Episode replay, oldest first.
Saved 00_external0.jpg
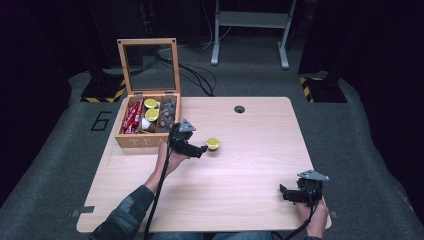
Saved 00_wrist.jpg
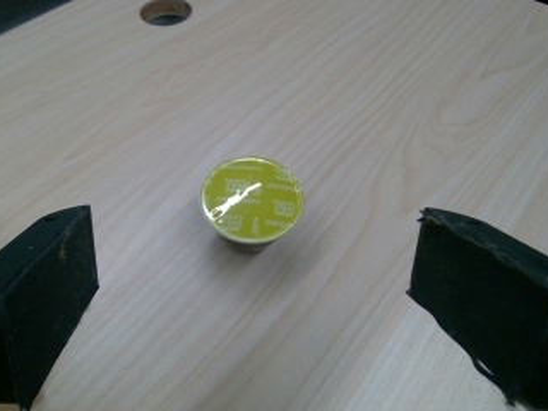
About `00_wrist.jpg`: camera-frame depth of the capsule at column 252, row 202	19 cm
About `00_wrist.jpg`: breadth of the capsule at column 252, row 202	5 cm
